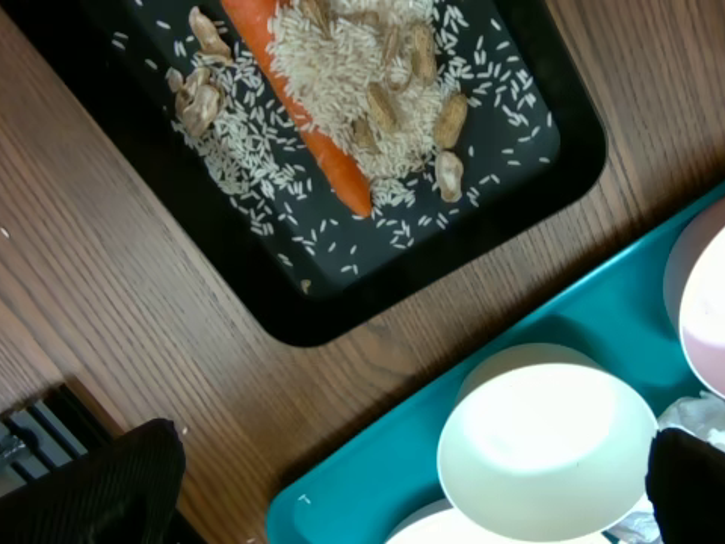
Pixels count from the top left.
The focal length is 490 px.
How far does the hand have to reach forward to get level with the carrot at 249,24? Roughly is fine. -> Approximately 16 cm.
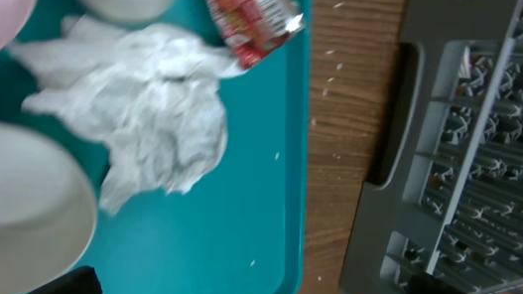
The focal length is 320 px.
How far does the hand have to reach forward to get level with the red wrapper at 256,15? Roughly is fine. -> Approximately 19 cm.
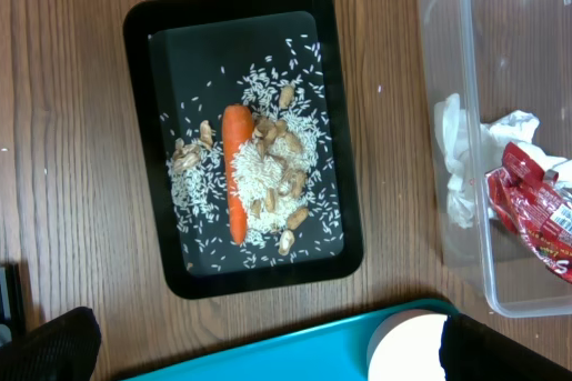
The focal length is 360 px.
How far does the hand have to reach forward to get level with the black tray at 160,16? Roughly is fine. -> Approximately 32 cm.
